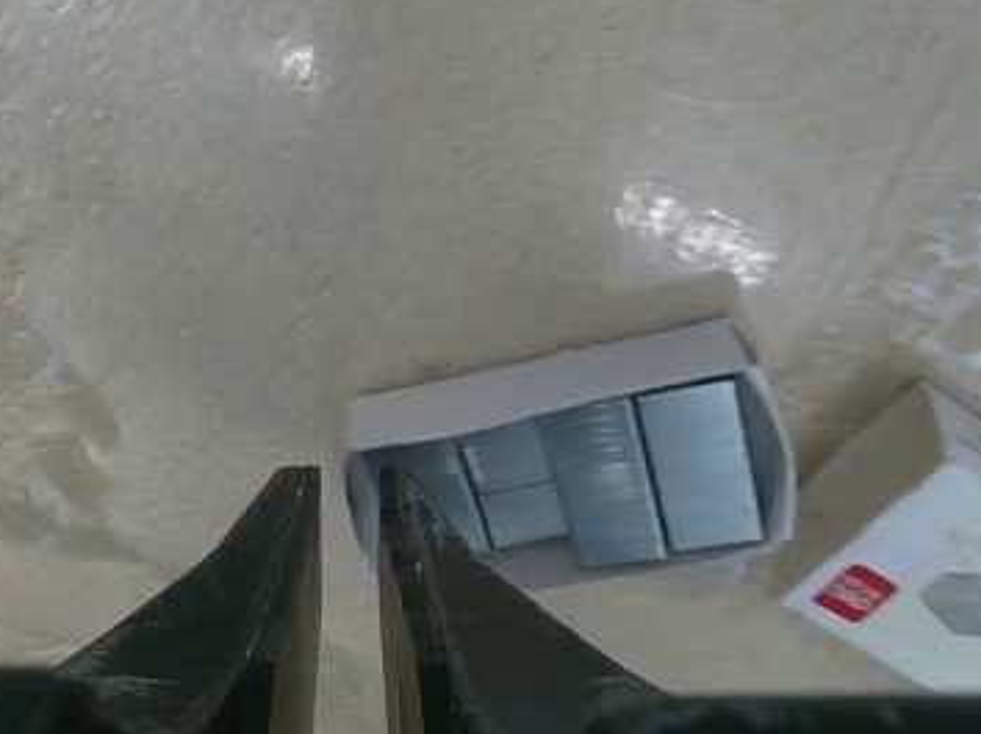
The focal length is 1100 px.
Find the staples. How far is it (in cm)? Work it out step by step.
Position in the image: (591, 480)
Edge pixels: (561, 497), (647, 476)
Size in pixels = sqrt((647 - 561)^2 + (497 - 476)^2) = 89 px
Real size ≈ 1.2 cm
Distance = focal length * real size / size in pixels = 1100 * 1.2 / 89 = 14.8 cm
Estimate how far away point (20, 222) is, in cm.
15.1
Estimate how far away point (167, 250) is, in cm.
15.1
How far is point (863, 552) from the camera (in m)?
0.14
